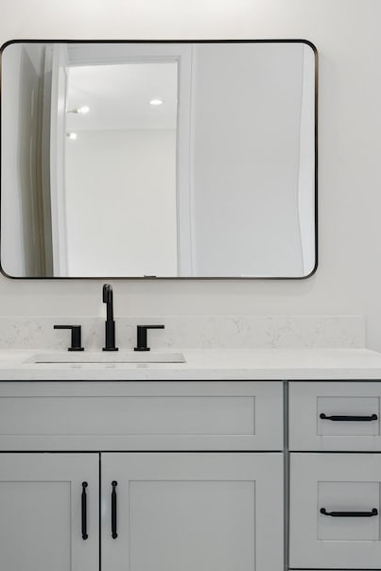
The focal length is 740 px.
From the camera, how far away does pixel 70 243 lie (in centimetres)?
246

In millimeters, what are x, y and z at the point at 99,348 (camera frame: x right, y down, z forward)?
(-300, 208, 2435)

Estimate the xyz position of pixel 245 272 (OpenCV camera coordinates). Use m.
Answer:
(0.18, -0.04, 2.48)

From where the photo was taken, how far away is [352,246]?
2511 mm

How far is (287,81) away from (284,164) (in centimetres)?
27

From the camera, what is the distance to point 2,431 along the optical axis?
6.25ft

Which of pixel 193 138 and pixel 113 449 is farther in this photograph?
pixel 193 138

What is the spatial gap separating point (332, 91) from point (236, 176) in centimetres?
43

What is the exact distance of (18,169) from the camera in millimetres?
2446

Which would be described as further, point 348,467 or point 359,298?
point 359,298

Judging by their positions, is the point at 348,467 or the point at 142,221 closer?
the point at 348,467

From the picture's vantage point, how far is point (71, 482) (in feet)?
6.25

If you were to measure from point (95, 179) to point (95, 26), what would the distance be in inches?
20.3

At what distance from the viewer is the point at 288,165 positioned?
2481 millimetres

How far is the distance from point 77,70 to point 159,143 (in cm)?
37

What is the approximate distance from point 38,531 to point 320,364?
0.87m

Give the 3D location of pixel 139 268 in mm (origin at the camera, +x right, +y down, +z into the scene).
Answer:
(-171, -59, 2473)

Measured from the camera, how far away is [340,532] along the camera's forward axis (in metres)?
1.94

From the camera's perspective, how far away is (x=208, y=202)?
2469mm

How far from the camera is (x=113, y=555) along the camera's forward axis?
191 cm

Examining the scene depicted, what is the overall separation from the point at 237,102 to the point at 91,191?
1.87ft
